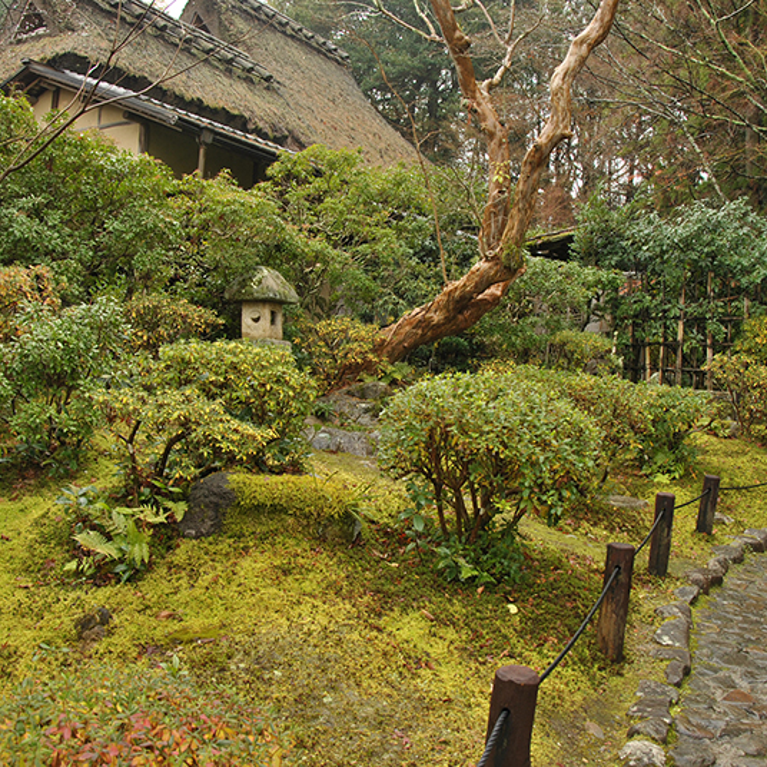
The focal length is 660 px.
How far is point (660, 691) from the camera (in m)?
3.574
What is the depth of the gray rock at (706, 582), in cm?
536.7
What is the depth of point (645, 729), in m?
3.205
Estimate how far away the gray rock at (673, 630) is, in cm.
430.1
